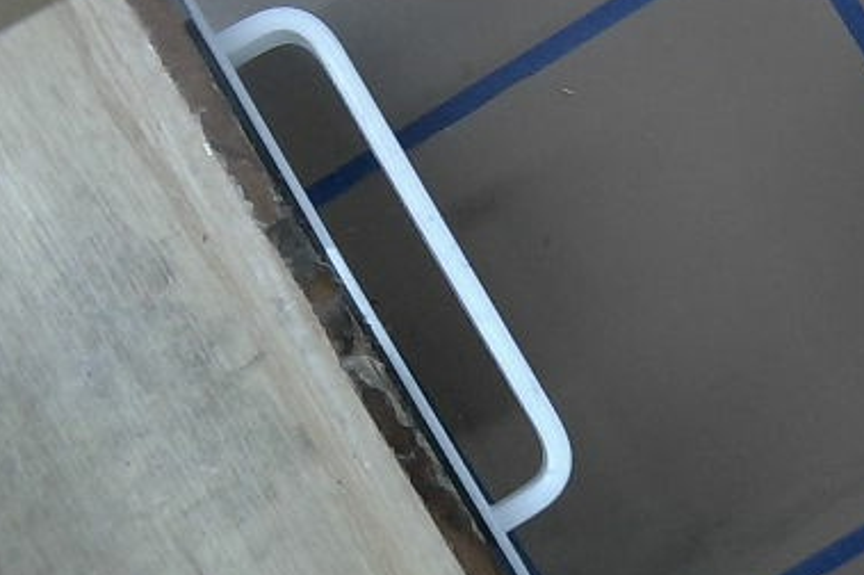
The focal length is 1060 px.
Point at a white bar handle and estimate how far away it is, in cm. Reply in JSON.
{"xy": [274, 28], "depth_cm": 30.1}
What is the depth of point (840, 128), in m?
0.43
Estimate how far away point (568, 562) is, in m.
0.44
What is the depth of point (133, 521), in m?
0.33
